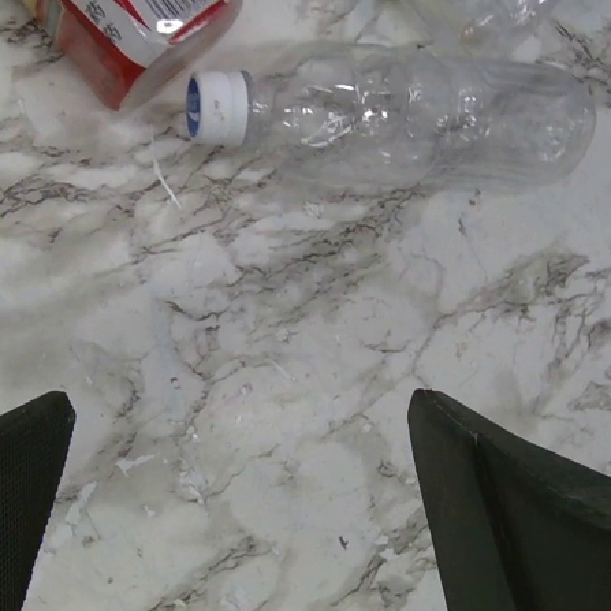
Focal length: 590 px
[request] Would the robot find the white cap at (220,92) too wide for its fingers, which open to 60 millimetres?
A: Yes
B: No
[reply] B
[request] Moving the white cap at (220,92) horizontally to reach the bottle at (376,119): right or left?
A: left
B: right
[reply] B
